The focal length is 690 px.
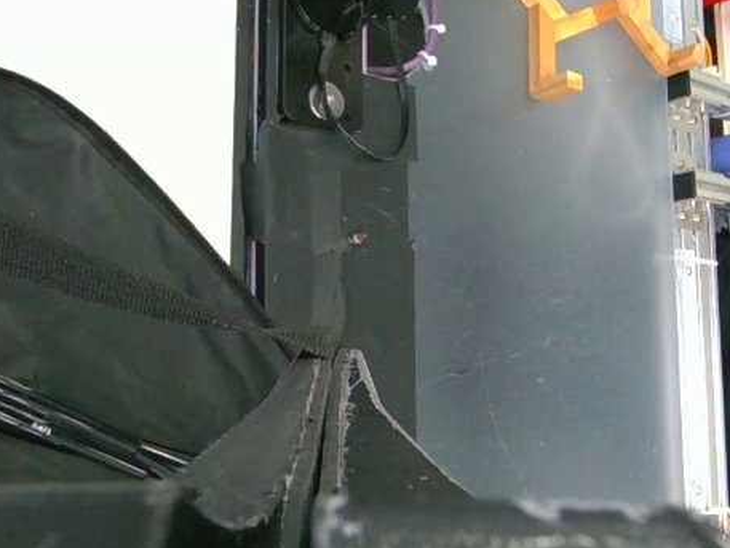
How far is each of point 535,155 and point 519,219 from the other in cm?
6.8

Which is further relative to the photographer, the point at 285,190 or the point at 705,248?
the point at 705,248

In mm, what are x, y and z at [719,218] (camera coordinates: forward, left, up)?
(886, -454, 71)

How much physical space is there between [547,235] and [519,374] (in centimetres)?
13.7

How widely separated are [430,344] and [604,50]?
1.300 feet

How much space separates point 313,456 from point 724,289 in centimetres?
108.8

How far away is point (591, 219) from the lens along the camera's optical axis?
701 millimetres

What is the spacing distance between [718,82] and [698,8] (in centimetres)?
9.8

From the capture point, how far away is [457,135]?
606 millimetres

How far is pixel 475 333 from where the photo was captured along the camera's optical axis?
0.60 meters

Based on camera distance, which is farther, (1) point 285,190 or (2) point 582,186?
(2) point 582,186

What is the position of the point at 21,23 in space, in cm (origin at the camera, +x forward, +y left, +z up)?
(41.5, 20.8, 15.2)

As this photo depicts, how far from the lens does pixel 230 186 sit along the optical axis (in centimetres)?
48.4

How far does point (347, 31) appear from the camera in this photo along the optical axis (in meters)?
0.53

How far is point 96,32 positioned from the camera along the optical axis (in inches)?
17.34

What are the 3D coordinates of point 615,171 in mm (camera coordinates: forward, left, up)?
(731, -264, 108)

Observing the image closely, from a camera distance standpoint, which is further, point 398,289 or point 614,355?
point 614,355

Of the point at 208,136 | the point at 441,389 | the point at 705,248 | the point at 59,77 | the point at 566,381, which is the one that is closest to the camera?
the point at 59,77

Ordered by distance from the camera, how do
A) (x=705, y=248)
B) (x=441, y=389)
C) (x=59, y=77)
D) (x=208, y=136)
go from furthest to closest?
1. (x=705, y=248)
2. (x=441, y=389)
3. (x=208, y=136)
4. (x=59, y=77)

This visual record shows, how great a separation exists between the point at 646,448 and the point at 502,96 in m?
0.39

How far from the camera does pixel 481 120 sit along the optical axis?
0.62m

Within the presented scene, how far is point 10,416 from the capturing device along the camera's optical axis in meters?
0.34

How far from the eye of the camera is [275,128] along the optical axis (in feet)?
1.66
